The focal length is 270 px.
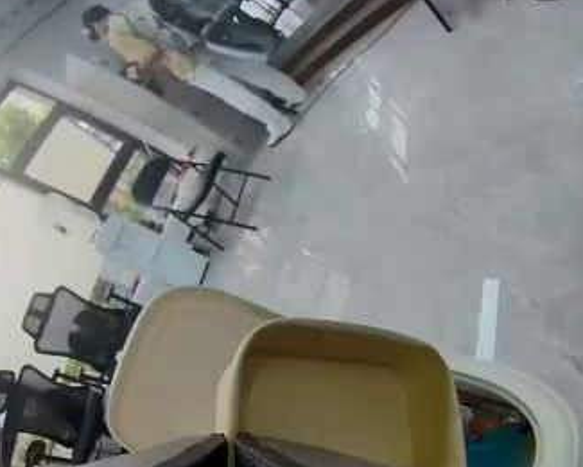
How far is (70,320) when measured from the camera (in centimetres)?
132.1

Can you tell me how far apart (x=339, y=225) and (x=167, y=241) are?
1243 millimetres

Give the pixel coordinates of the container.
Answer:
[343,401]

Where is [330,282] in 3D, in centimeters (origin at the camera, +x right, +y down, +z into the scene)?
(13.5, 16.2, 91.5)

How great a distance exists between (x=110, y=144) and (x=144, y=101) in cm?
62.4

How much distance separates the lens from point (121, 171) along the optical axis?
2206mm

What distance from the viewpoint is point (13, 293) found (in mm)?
1417

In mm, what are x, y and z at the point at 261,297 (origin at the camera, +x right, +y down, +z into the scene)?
(-132, 282, 1190)

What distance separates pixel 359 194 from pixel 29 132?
2.670 meters

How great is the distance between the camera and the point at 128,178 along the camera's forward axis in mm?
2250

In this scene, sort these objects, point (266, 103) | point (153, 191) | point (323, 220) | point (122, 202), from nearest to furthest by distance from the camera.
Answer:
point (323, 220) < point (153, 191) < point (266, 103) < point (122, 202)

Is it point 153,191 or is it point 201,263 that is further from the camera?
point 201,263

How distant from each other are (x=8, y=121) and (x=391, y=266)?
9.919 feet

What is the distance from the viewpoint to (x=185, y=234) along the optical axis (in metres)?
2.074

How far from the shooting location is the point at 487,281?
1.807 ft

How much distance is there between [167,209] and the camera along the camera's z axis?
61.98 inches

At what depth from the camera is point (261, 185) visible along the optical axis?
184.2 cm

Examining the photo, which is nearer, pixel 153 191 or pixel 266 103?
pixel 153 191

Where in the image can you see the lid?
[165,358]
